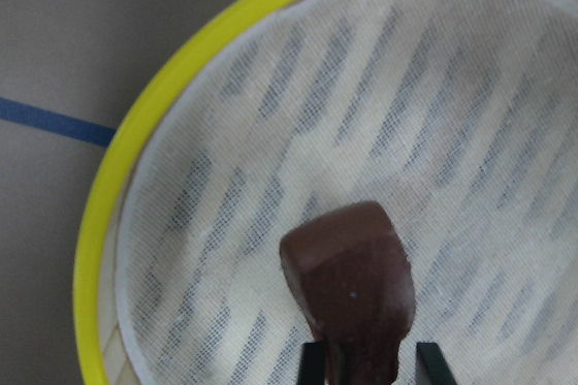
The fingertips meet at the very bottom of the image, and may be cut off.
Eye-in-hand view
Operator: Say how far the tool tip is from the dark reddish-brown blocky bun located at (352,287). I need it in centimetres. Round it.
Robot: 4 centimeters.
